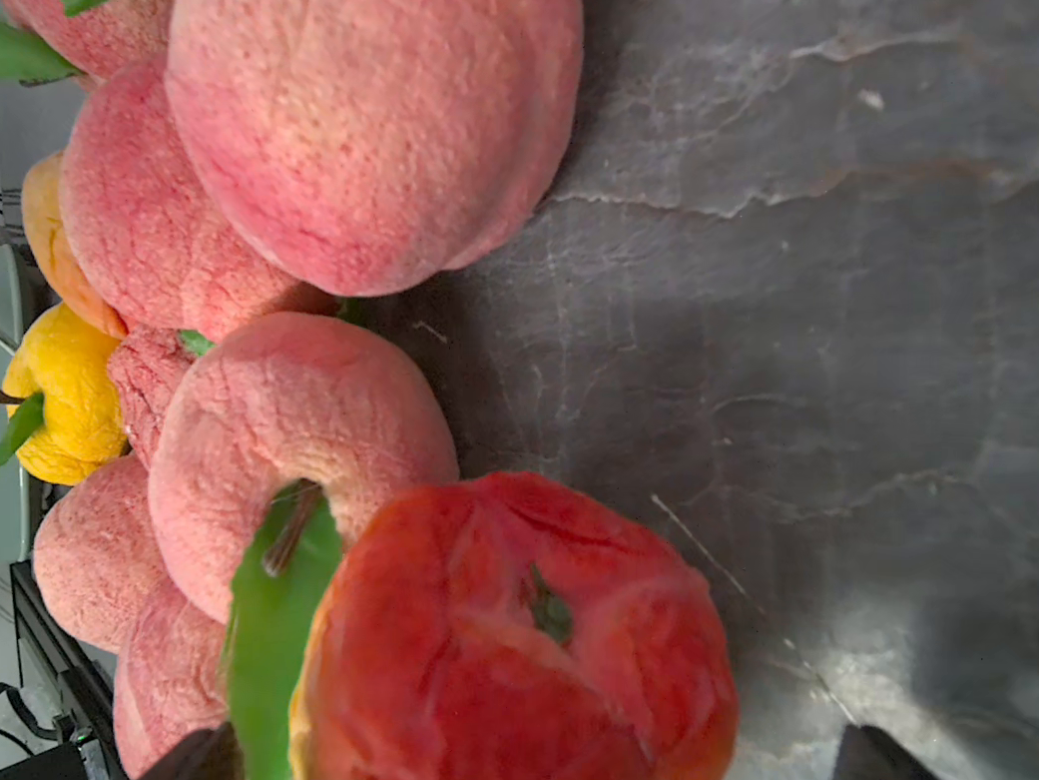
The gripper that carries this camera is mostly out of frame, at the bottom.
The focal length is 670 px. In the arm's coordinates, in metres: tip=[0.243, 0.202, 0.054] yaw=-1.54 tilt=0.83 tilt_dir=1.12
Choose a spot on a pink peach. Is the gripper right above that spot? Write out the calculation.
Pink peach: pixel (374, 57)
Spot straight below the gripper: (541, 758)
Offset right in the picture ≈ -0.025 m
Offset up in the picture ≈ 0.092 m
Picture right, in the arm's axes = (cos(yaw), sin(yaw)) = (cos(-1.54), sin(-1.54)) = (0.031, -1.000)
Picture up, in the arm's axes = (-sin(yaw), cos(yaw)) = (1.000, 0.031)
Move = offset right × picture right + offset up × picture up = -0.025 × (0.031, -1.000) + 0.092 × (1.000, 0.031) = (0.091, 0.028) m
Target = tip + move = (0.243, 0.202) + (0.091, 0.028) = (0.334, 0.230) m
Length of the move = √(0.091² + 0.028²) = 0.095 m
Lined up (within 0.02 m)? 0.095 ≥ 0.02, so no
